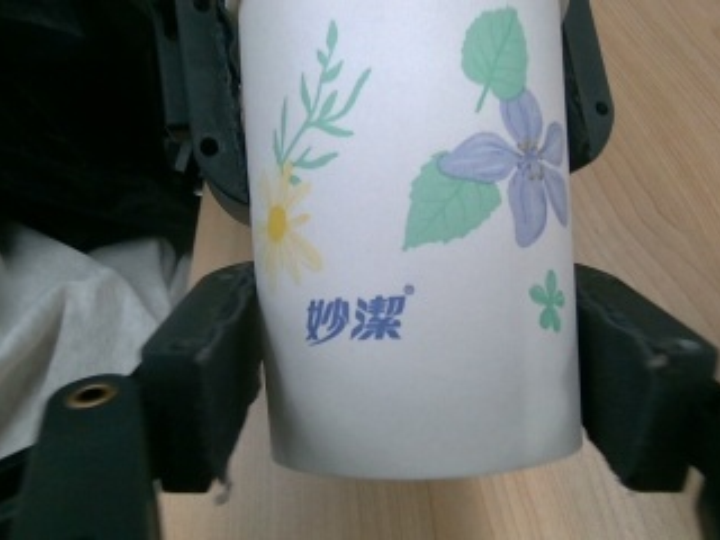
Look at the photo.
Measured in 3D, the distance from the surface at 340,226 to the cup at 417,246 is 11 millimeters.
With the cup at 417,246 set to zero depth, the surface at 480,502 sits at 113 millimeters.
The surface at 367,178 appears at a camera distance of 69 millimeters.
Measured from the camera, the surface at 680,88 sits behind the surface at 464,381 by 217 millimeters.
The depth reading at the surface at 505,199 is 69 millimeters.
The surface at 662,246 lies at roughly 226 millimeters from the camera.
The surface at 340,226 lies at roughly 70 millimeters from the camera.
